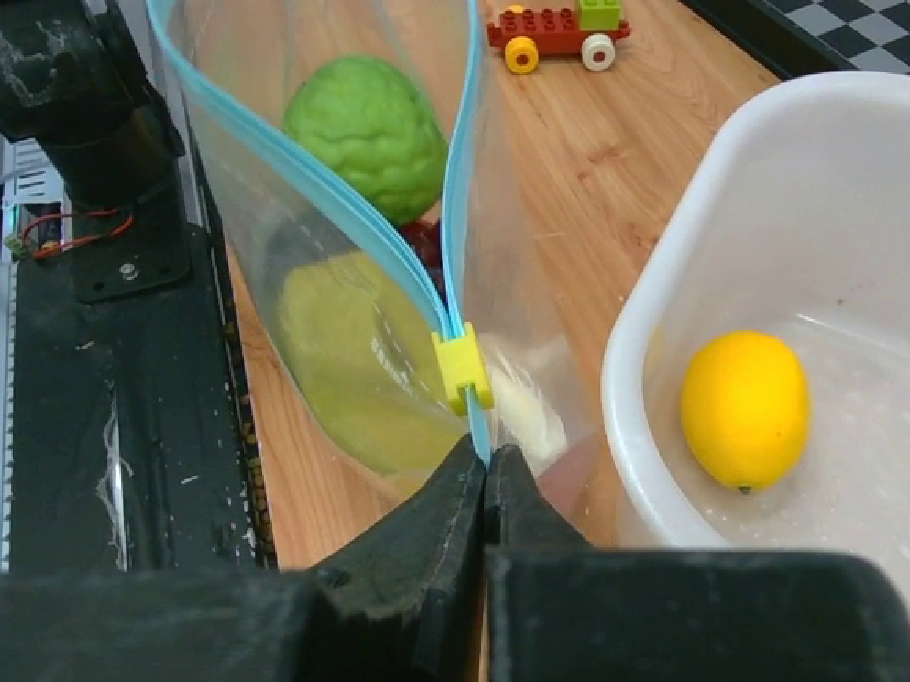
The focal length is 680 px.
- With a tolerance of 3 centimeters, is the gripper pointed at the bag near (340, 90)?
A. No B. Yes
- A
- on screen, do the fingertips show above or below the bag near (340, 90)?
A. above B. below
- B
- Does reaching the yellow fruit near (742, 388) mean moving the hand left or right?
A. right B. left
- A
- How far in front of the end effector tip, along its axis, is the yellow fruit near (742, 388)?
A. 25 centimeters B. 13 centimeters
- B
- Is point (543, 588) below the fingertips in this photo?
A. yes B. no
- A
